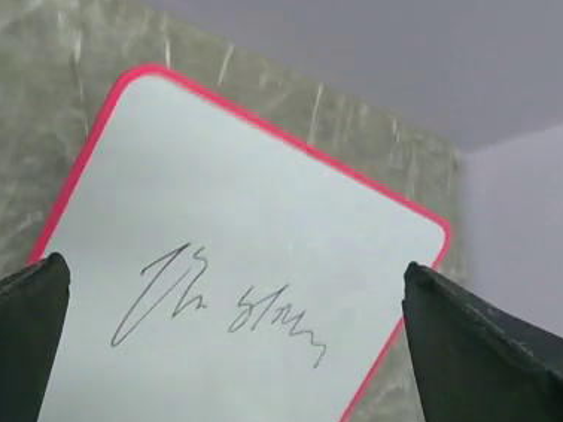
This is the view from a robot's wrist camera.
gripper tip distance to the board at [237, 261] = 29 centimetres
